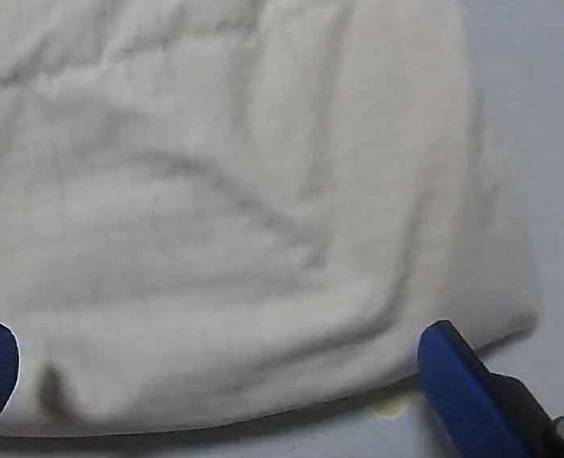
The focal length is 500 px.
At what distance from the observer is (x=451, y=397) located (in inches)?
3.84

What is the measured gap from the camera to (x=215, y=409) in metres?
0.12

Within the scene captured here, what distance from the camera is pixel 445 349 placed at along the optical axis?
102 millimetres

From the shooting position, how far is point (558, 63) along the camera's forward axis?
0.20m

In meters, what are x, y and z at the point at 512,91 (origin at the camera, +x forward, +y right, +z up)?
(0.196, 0.103, 0.058)

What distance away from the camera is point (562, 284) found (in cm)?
15.3

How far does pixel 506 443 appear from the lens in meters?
0.07

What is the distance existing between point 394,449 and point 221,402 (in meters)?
0.05

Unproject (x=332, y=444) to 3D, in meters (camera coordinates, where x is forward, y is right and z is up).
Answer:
(0.137, 0.016, -0.064)

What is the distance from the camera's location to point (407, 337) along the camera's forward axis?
13.0 centimetres

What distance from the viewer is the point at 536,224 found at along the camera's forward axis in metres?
0.17

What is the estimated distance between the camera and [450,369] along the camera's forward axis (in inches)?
3.89

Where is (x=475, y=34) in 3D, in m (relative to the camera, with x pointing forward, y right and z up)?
(0.214, 0.096, 0.091)

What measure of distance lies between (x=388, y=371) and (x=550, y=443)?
0.06 meters
